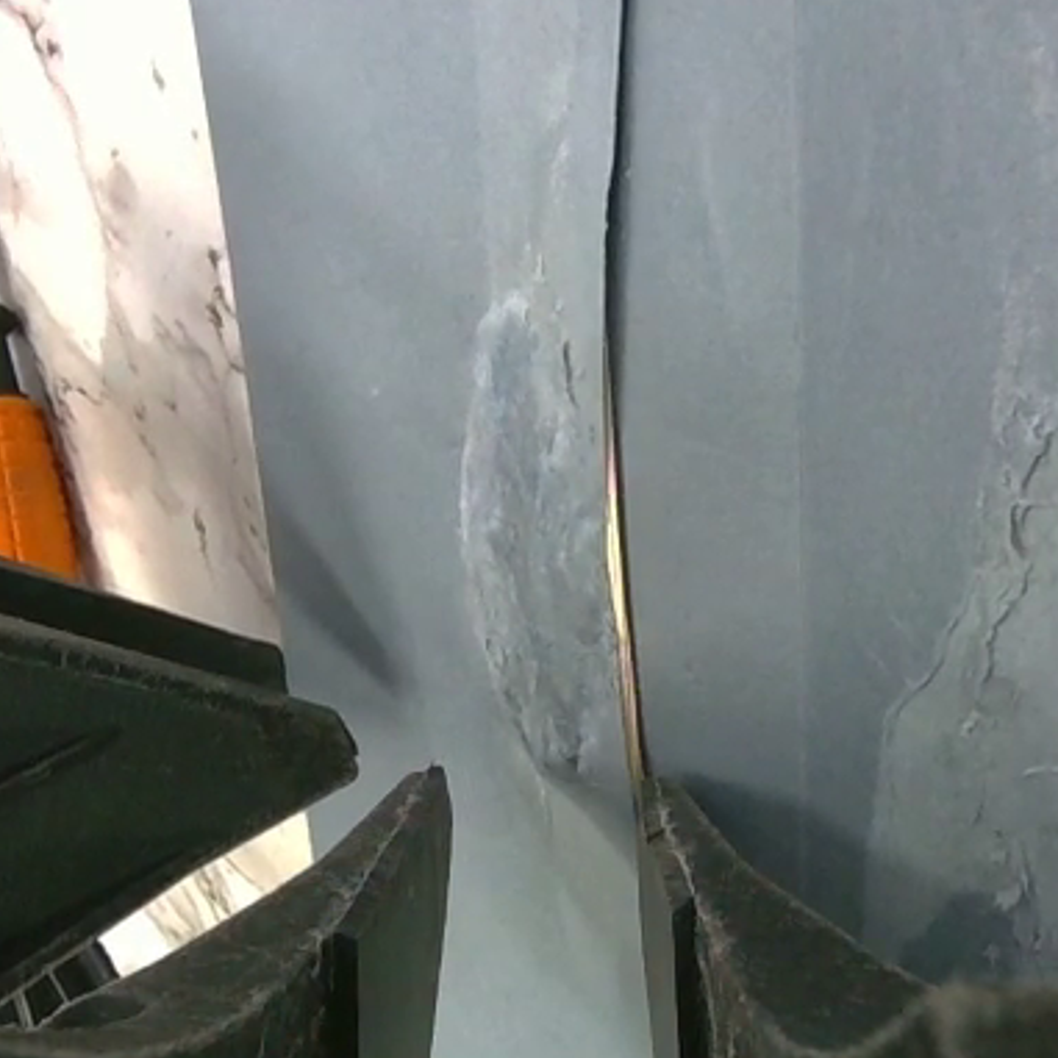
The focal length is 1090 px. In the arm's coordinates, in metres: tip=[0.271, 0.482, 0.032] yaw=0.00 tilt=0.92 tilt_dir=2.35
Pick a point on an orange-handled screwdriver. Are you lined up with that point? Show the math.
Orange-handled screwdriver: pixel (4, 481)
Going straight down, the gripper lands at: (596, 776)
Error right in the image ≈ -0.167 m
Error up in the image ≈ 0.034 m
Image right, in the arm's axes = (cos(yaw), sin(yaw)) = (cos(0.00), sin(0.00)) = (1.000, 0.000)
Image up, in the arm's axes = (-sin(yaw), cos(yaw)) = (0.000, 1.000)
Move = error right × image right + error up × image up = -0.167 × (1.000, 0.000) + 0.034 × (0.000, 1.000) = (-0.167, 0.034) m
New position = tip + move = (0.271, 0.482) + (-0.167, 0.034) = (0.104, 0.516) m
Distance to move = √((-0.167)² + 0.034²) = 0.170 m
Lined up (within 0.02 m)? 0.170 ≥ 0.02, so no
